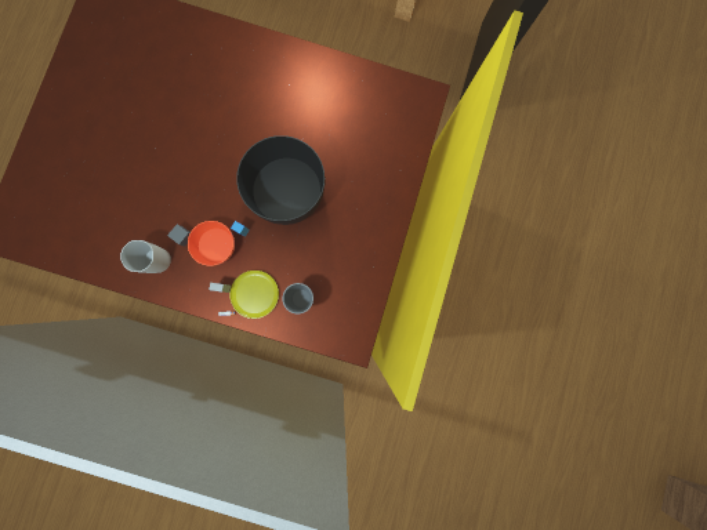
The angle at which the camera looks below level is 84 degrees.
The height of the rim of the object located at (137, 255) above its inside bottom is 0.11 meters.
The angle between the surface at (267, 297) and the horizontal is 2 degrees.
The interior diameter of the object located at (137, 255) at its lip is 0.08 meters.
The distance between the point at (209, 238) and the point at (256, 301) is 0.23 meters.
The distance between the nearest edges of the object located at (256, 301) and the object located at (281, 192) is 0.14 meters.
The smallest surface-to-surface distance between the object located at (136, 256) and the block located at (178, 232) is 0.04 meters.
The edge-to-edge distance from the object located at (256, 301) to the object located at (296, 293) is 0.04 meters.
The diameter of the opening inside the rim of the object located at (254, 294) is 0.13 meters.
